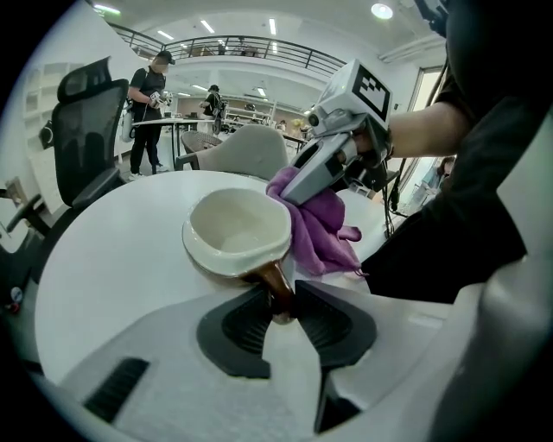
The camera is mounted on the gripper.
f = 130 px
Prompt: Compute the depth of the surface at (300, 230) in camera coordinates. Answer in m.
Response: 0.135

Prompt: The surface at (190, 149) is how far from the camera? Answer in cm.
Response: 61.0

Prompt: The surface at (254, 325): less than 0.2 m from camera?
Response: Yes.

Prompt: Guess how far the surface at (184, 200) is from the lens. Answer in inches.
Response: 7.6

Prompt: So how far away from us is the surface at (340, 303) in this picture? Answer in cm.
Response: 6.6

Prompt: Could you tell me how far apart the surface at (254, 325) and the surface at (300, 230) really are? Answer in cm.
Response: 9.5

